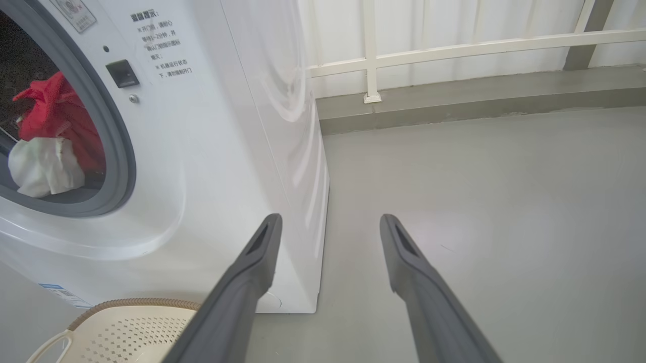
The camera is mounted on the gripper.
[request] I want to know how far point (396, 91) is from the camera. (Unit: centimeters) No need to be exact. Answer in a sentence.
[reply] Relative to the camera, point (396, 91) sits at a depth of 116 centimetres.
[request] Less than 30 centimetres from the camera: is that where point (297, 313) is?
[reply] No
[request] Please compute the straight-line distance between point (396, 91) and point (143, 134). (Unit: centimeters) No need to be exact. Answer in a sentence.
[reply] The distance of point (396, 91) from point (143, 134) is about 115 centimetres.
[request] Estimate depth: point (440, 255). (Unit: centimeters) No need to be exact. Answer in a sentence.
[reply] From the lens, point (440, 255) is about 54 centimetres away.
[request] point (143, 134) further from lens than point (553, 276)
[reply] No
[request] how far point (329, 34) from point (440, 255)
(Unit: centimeters) No need to be exact. Answer in a sentence.
[reply] Taking depth into account, point (329, 34) and point (440, 255) are 94 centimetres apart.
[request] which one closer to camera, point (323, 283) or point (329, 34)? Answer in a sentence.
[reply] Of point (323, 283) and point (329, 34), the lower depth value goes to point (323, 283).
